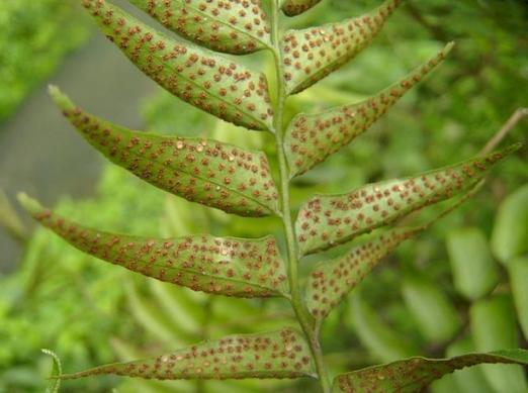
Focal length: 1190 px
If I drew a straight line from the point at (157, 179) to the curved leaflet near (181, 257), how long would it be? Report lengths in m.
0.026 m
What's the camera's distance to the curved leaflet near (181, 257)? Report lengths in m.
0.384 m
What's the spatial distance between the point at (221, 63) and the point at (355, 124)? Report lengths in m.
0.051 m
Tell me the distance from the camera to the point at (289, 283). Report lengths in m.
0.402 m
